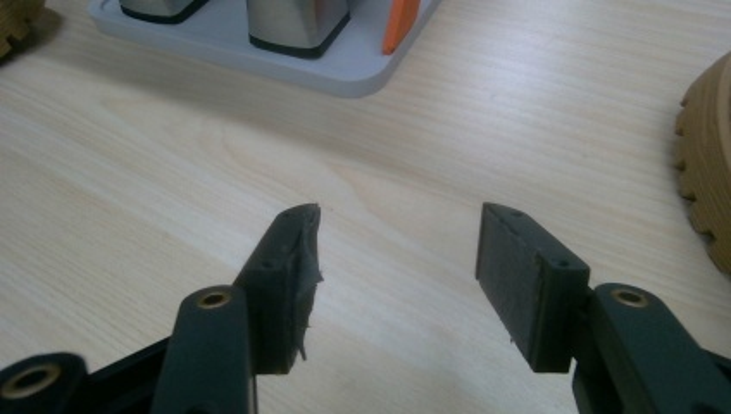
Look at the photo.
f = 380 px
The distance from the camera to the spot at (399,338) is 14.3 cm.
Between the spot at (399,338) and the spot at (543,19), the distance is 23.4 cm.
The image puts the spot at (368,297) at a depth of 15.2 cm.
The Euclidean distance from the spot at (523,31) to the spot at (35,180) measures 30.1 cm.
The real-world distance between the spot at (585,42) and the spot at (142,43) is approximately 29.9 cm.
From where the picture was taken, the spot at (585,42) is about 23.5 cm away.
